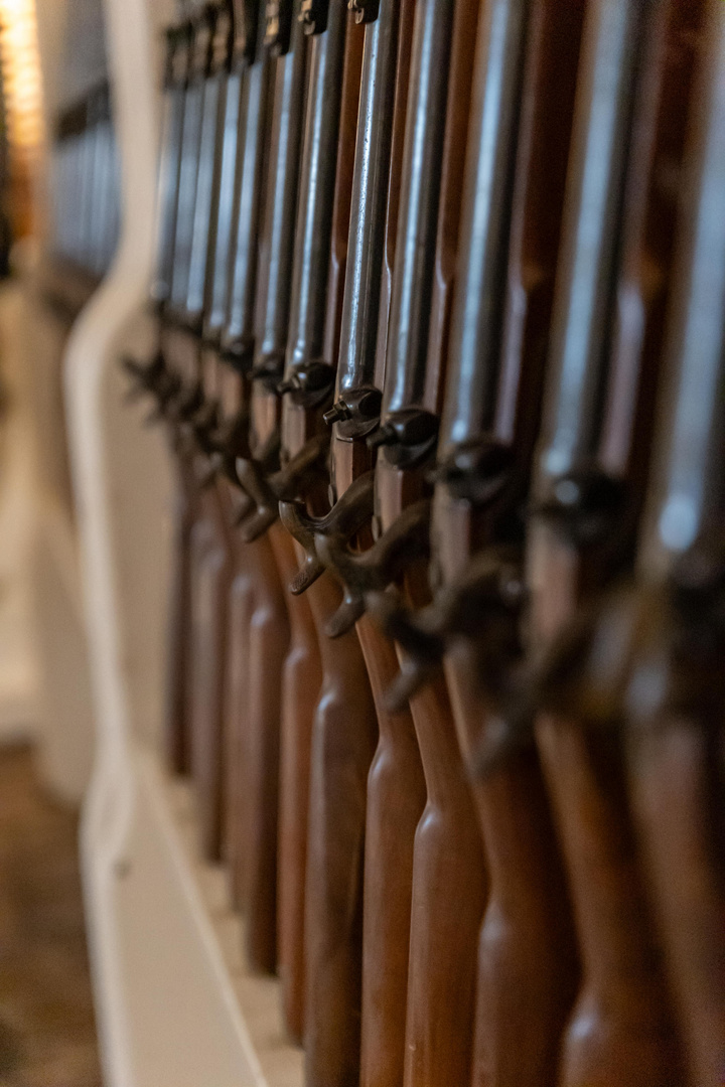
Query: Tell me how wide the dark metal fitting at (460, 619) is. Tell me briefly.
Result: Close to 0.045 meters.
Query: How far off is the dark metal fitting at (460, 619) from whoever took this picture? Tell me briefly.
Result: Depth: 0.651 meters.
